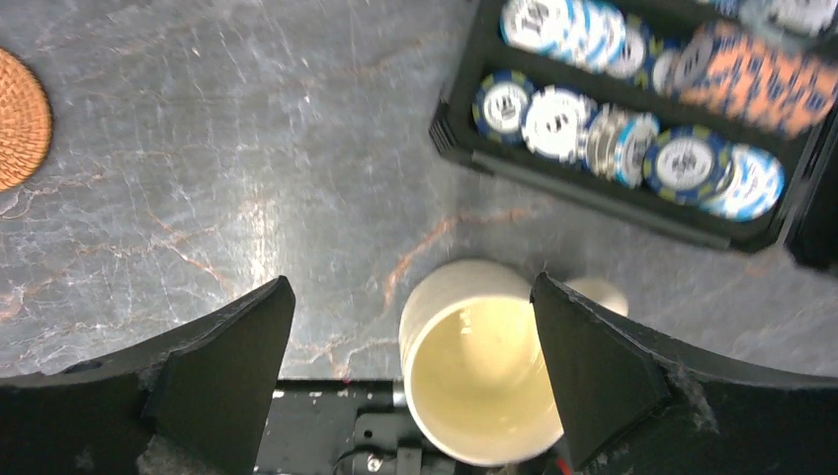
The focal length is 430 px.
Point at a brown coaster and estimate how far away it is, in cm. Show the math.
Pixel: (25, 106)
Opposite edges: (25, 67), (25, 180)
Apparent size = 180 − 67 = 113 px
True size ≈ 7.3 cm
Depth = focal length × true size / apparent size = 430 × 7.3 / 113 = 27.8 cm
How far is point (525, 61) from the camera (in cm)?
23.7
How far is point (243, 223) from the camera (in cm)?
29.1
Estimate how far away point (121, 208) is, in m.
0.290
